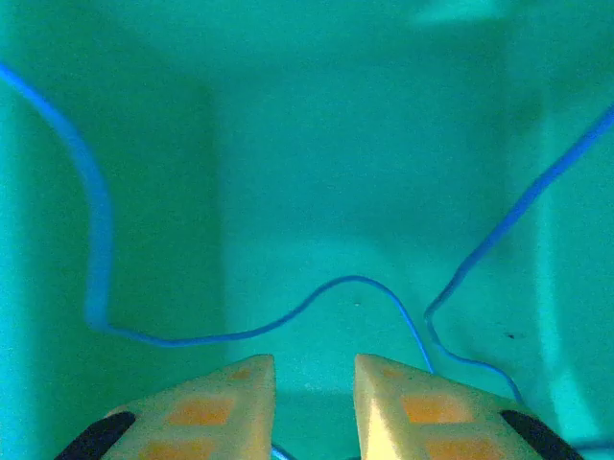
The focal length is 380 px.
Camera-to-green plastic bin at (365,144) range?
It's about 12.4 cm away.
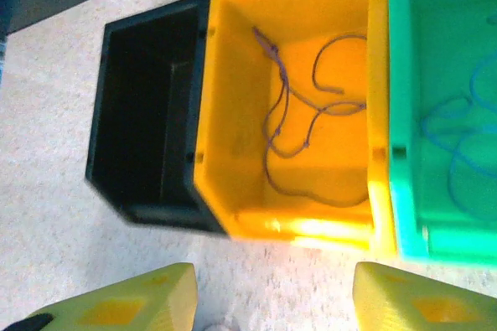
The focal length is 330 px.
Camera-to-green bin at (402,221) range?
It's about 17.0 cm away.
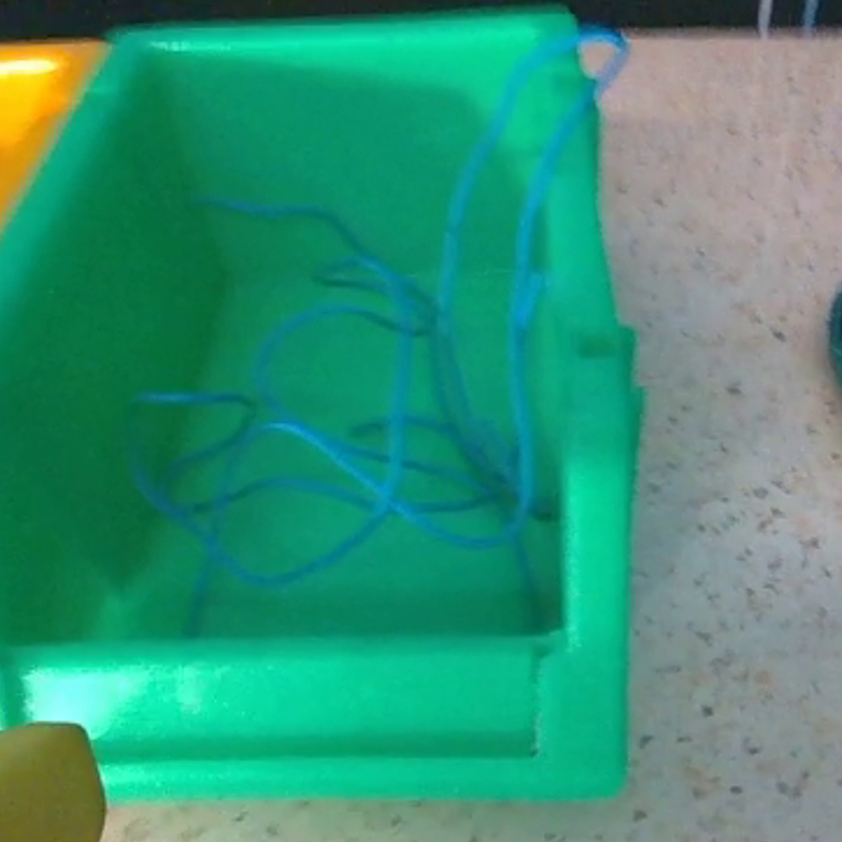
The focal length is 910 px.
Camera-to-green bin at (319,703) range?
It's about 15.4 cm away.
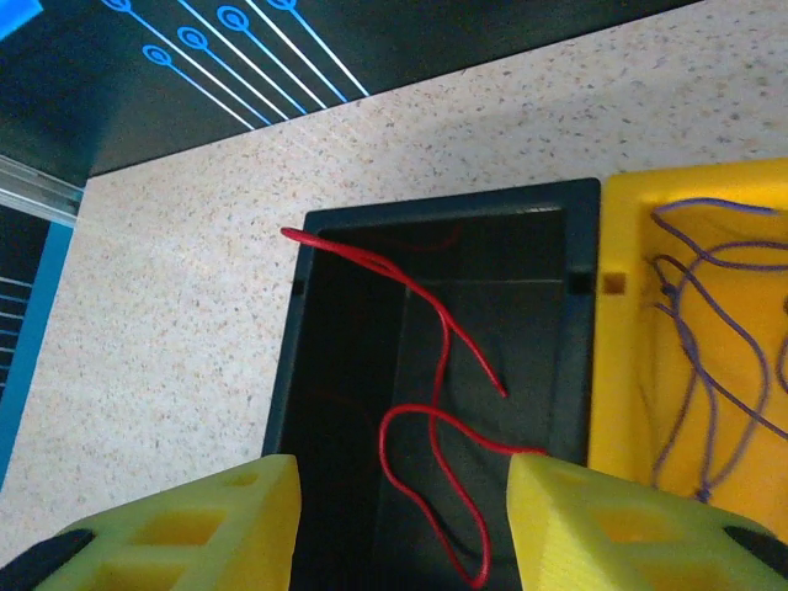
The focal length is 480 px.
Camera-to-yellow bin at (616,221) range?
It's about 14.2 cm away.
